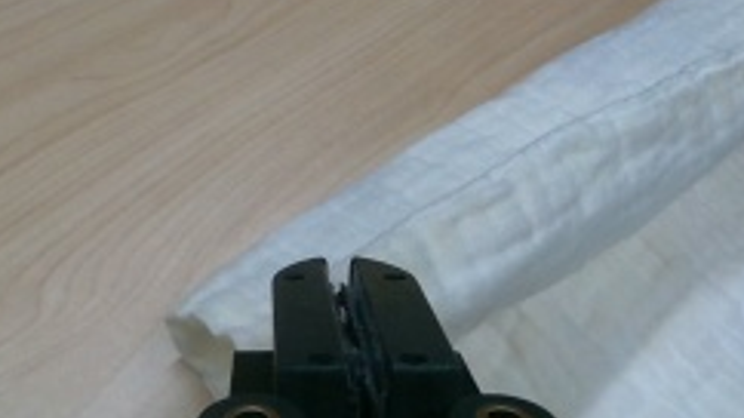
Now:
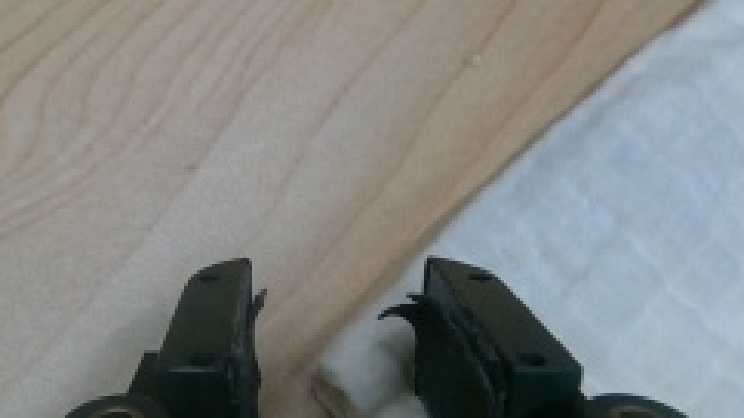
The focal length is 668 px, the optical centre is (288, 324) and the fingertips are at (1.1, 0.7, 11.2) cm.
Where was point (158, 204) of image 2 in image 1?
[135, 343]
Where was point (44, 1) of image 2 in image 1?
[73, 220]
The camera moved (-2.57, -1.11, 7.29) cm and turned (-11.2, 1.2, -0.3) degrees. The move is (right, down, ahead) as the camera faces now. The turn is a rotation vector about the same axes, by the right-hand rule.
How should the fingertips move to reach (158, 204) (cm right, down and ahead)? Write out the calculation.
In image 1: (135, 343)
Lens distortion: small
Without the rotation = (135, 343) rotated by (11.2, -1.2, 0.3) degrees = (118, 210)
Parallax in x = 118 − 158 = -40 px
Pixels from centre = 118 − 288 = -170 px
Depth = (focal length × move right − pixels from centre × move ahead) / parallax = (668 × (-2.57) − (-170) × 7.29) / (-40) = (-1716.76 − (-1239.3)) / (-40) = -477.46 / (-40) = 11.9 cm
Right of the camera = (x − centre x) × depth / focal length = (158 − 288) × 11.9 / 668 = -2.3 cm
Down from the camera = (y − centre y) × depth / focal length = (204 − 324) × 11.9 / 668 = -2.1 cm
Offset = (right, down, depth) − fingertips = (-2.3, -2.1, 11.9) − (1.1, 0.7, 11.2) = (-3.4, -2.8, 0.7) cm
Between the fingers? no
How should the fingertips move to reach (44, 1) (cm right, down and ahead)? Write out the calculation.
In image 1: (73, 220)
Lens distortion: small
Without the rotation = (73, 220) rotated by (11.2, -1.2, 0.3) degrees = (47, 78)
Parallax in y = 78 − 1 = 77 px
Pixels from centre = 78 − 324 = -246 px
Depth = (focal length × move down − pixels from centre × move ahead) / parallax = (668 × (-1.11) − (-246) × 7.29) / 77 = (-741.48 − (-1793.34)) / 77 = 1051.86 / 77 = 13.7 cm
Right of the camera = (x − centre x) × depth / focal length = (44 − 288) × 13.7 / 668 = -5.0 cm
Down from the camera = (y − centre y) × depth / focal length = (1 − 324) × 13.7 / 668 = -6.6 cm
Offset = (right, down, depth) − fingertips = (-5.0, -6.6, 13.7) − (1.1, 0.7, 11.2) = (-6.1, -7.3, 2.5) cm
Between the fingers? no
